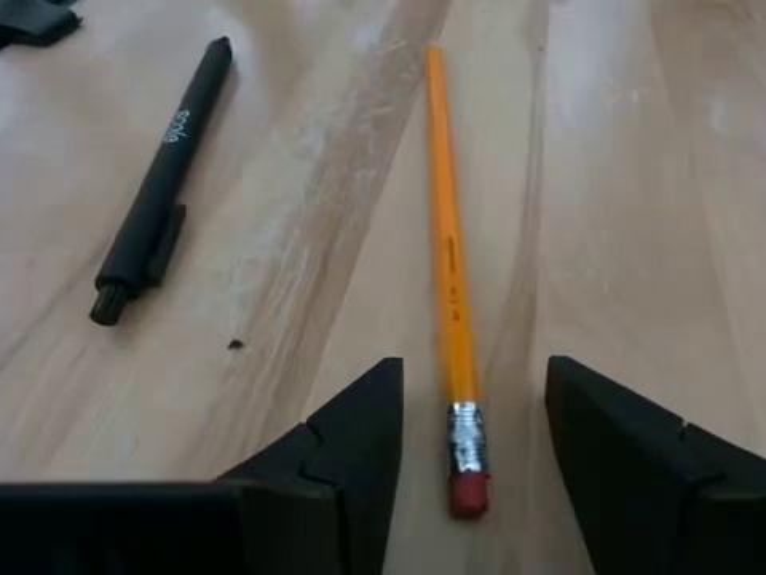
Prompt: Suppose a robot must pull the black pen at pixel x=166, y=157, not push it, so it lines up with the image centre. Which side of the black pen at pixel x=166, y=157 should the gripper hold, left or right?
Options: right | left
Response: right

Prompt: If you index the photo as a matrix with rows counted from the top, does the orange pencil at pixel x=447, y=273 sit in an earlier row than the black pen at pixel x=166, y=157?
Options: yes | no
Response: no

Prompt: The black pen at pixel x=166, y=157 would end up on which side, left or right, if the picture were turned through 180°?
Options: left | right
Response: right

